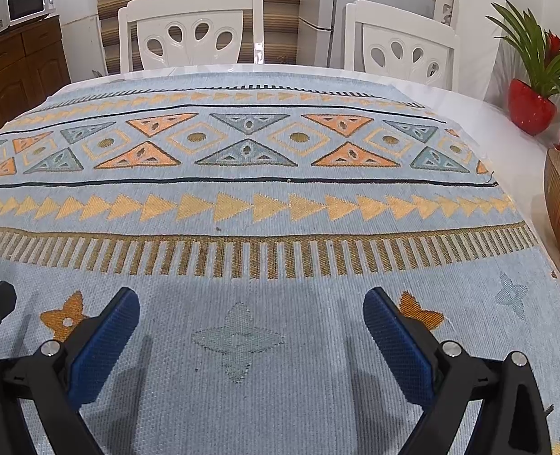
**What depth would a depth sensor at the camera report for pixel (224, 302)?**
Roughly 14.8 cm.

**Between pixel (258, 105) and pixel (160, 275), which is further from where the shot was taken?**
Pixel (258, 105) is more distant.

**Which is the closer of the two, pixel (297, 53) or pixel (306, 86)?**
Should be pixel (306, 86).

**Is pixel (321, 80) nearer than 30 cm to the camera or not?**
No

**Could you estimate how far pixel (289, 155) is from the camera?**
Estimated at 24.8 cm.

